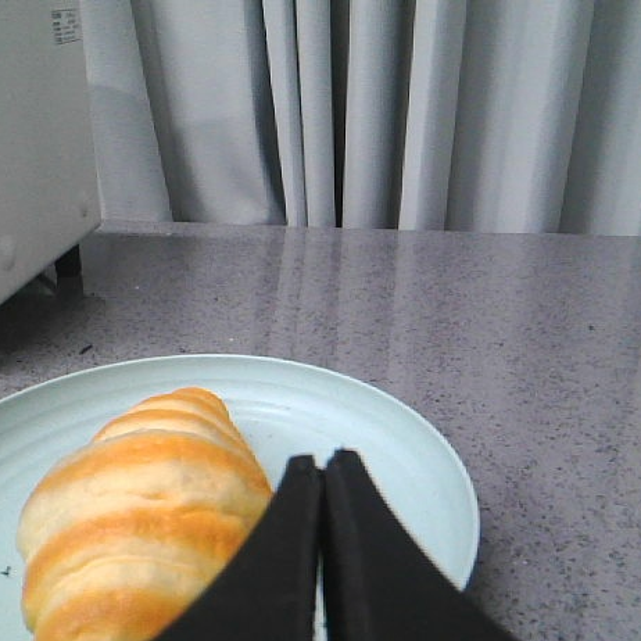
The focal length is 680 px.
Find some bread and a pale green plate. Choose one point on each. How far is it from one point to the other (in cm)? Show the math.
Bread: at (140, 520), depth ≈ 19.6 cm
Pale green plate: at (397, 459), depth ≈ 27.1 cm
Gap in the image plane ≈ 8.1 cm
Depth gap = 27.1 − 19.6 = 7.5 cm
Total distance = √(gap in the image plane² + depth gap²) = √(8.1² + 7.5²) = 11.0 cm
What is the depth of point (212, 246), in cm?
58.2
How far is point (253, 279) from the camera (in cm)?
50.9
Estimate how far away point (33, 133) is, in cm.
39.5
